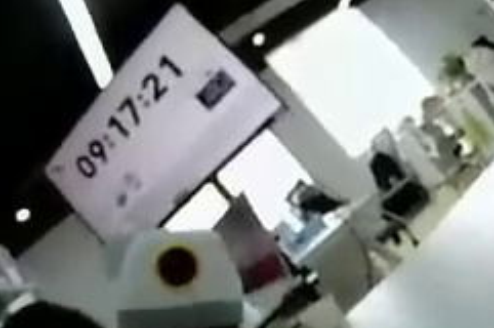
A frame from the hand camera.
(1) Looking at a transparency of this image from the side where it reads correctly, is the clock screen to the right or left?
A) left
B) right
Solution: A) left
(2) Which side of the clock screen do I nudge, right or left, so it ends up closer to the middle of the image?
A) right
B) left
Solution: B) left
